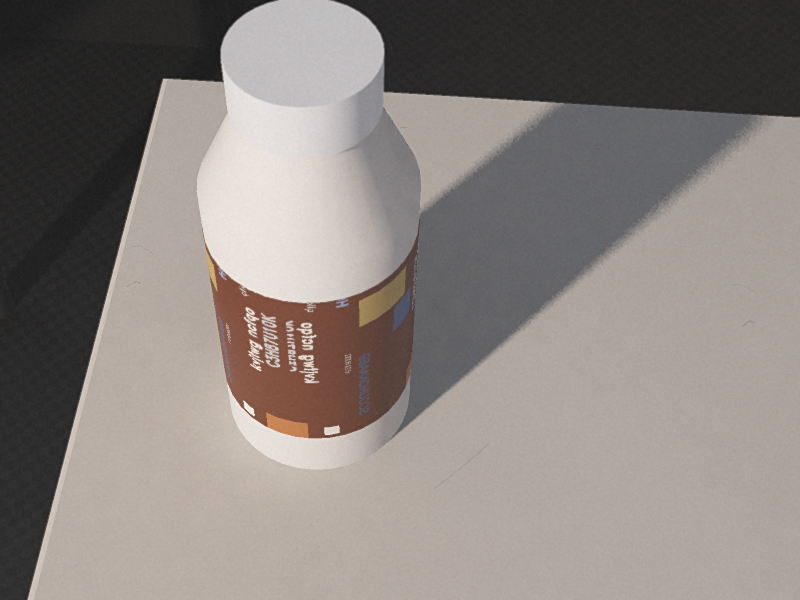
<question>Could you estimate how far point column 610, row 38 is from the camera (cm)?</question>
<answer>135.1cm</answer>
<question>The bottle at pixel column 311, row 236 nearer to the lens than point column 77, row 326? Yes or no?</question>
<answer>yes</answer>
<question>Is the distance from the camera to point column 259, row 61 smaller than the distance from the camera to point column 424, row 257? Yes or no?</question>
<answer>yes</answer>
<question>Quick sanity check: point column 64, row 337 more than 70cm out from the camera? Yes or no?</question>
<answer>yes</answer>
